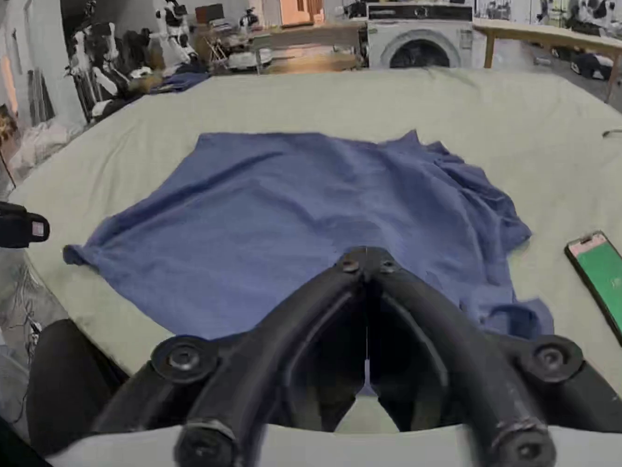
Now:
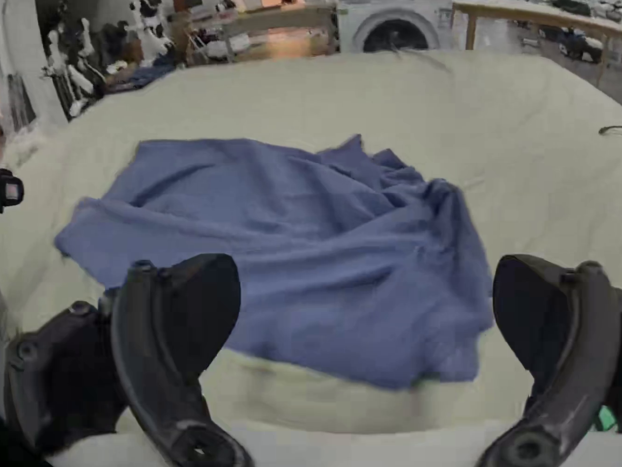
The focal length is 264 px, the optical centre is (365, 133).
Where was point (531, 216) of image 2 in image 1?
[549, 191]
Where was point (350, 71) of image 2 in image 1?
[388, 83]
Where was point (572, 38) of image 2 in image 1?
[583, 57]
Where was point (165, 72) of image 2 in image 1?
[204, 78]
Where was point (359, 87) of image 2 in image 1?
[400, 97]
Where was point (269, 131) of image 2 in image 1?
[329, 129]
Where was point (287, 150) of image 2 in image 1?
[354, 142]
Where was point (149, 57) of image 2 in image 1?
[172, 65]
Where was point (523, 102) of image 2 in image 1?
[538, 111]
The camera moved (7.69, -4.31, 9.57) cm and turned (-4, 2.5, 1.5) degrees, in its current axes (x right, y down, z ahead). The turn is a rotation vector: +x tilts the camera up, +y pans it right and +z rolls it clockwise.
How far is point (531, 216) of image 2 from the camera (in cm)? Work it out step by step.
Same point in image 1: (549, 191)
Lens distortion: too large to triangulate
Estimated depth: about 28.0 cm
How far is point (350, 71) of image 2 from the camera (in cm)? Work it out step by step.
Same point in image 1: (388, 83)
Lens distortion: small
With the camera's turn undone = (388, 83) rotated by (4, -2.5, -1.5) degrees = (375, 63)
Shift in x = 375 - 350 = 25 px
Pixels from centre = 375 - 365 = 10 px
Depth = (focal length * move right - pixels from centre * move ahead) / shift = (264 * 7.69 - 10 * 9.57) / 25 = (2030.16 - 95.7) / 25 = 1934.46 / 25 = 77.4 cm
